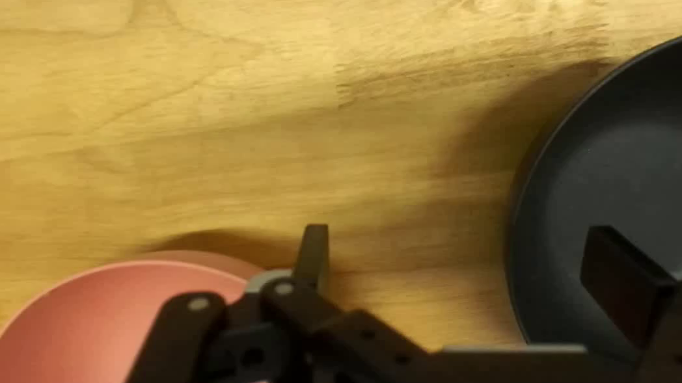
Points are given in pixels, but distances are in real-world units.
d(point x=227, y=229, point x=97, y=184): 72 millimetres.
point x=227, y=229 distance from lens: 261 millimetres.
point x=429, y=372 observed depth: 79 millimetres.
depth to point x=59, y=132: 256 millimetres.
depth at point x=168, y=17: 241 millimetres.
point x=97, y=184 depth value: 260 millimetres.
depth reading for point x=589, y=181: 240 millimetres.
viewer distance to point x=17, y=137: 258 millimetres.
